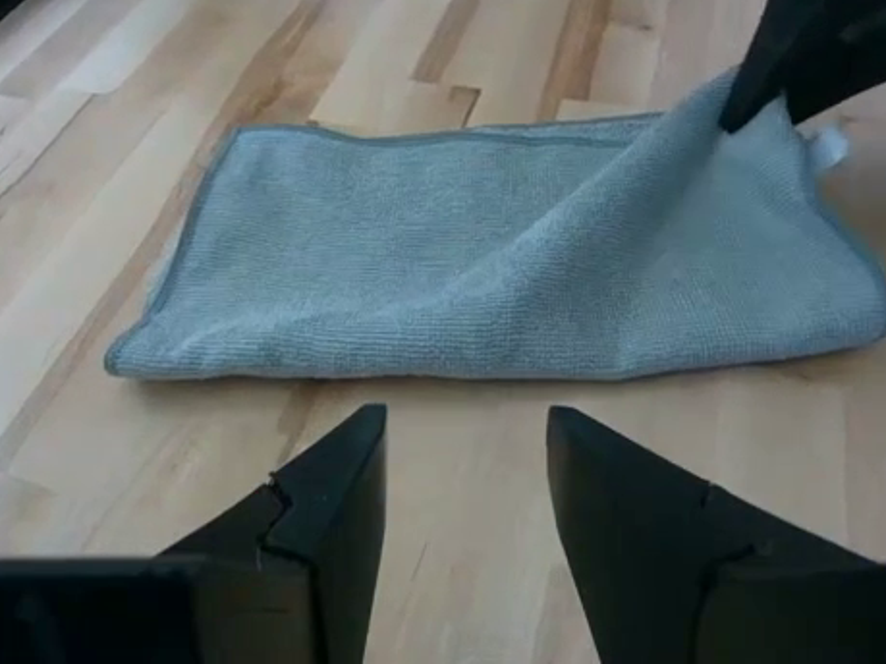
The gap from the gripper tips to the grey-blue microfiber towel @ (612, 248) is around 183 millimeters.
The gap from the gripper tips to the small white tag is around 273 millimeters.
